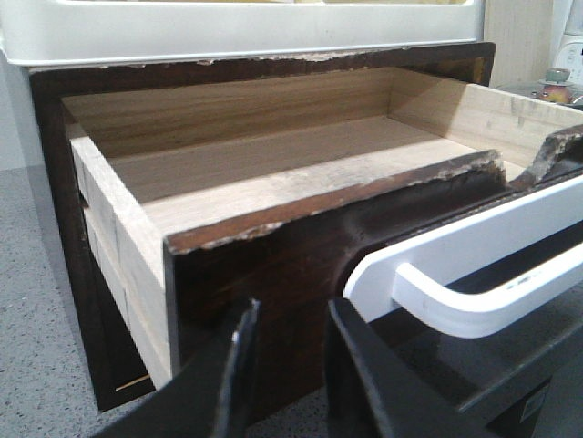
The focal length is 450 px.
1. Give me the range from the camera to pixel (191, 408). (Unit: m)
0.062 metres
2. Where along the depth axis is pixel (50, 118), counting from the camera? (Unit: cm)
20.9 centimetres
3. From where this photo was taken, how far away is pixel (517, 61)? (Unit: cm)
122.4 centimetres
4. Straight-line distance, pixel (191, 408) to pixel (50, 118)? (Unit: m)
0.189 metres
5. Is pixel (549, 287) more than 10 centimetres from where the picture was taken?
yes
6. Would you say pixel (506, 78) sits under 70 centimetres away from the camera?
no
